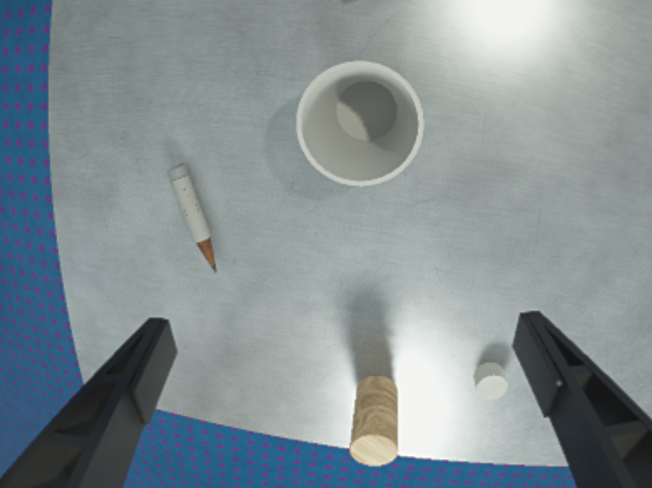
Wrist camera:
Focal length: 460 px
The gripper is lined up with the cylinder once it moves 24 mm right and 250 mm down.
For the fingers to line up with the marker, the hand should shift 126 mm left.
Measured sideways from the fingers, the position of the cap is 135 mm right.
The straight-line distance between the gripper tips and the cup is 280 mm.
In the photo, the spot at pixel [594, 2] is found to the right of the gripper.
